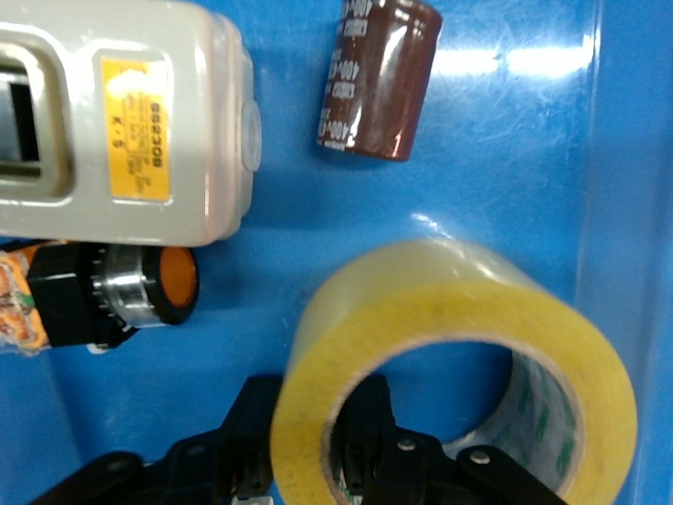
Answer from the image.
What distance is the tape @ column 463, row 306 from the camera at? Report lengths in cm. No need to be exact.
10 cm.
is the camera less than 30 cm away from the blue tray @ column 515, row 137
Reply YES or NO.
YES
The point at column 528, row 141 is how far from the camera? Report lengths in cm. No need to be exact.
14 cm from the camera.
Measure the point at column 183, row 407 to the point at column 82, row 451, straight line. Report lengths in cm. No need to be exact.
I get 5 cm.
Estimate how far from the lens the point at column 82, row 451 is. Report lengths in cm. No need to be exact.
Around 18 cm.
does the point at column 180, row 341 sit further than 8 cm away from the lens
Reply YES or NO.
YES
